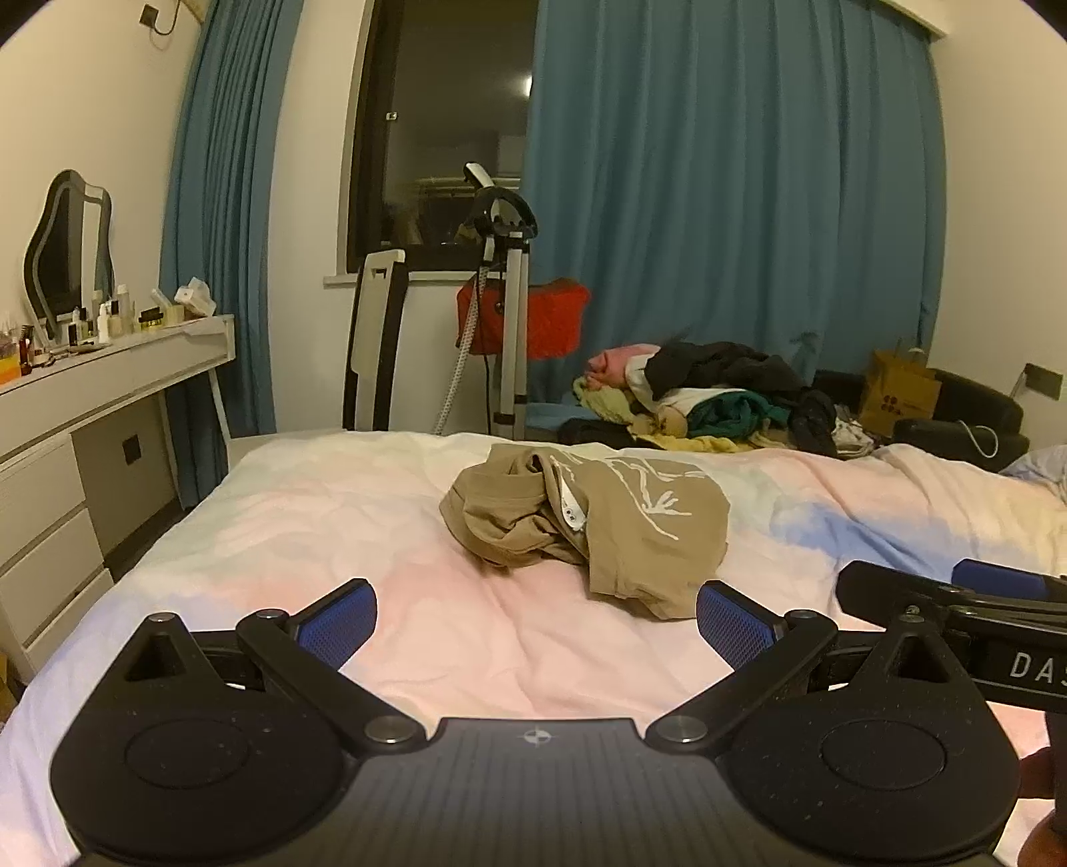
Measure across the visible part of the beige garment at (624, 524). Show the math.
True span ≈ 24.7 cm
Opposite edges: (460, 472), (722, 556)
Apparent span = √((722 − 460)² + (556 − 472)²) = 275 px
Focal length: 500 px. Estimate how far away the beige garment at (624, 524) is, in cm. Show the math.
Depth = focal length × true span / apparent span = 500 × 24.7 / 275 = 44.9 cm
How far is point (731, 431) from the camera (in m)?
1.232
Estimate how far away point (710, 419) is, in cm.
123.9
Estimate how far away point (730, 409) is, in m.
1.218
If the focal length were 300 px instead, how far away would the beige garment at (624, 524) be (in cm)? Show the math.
Depth = focal length × true span / apparent span = 300 × 24.7 / 275 = 26.9 cm
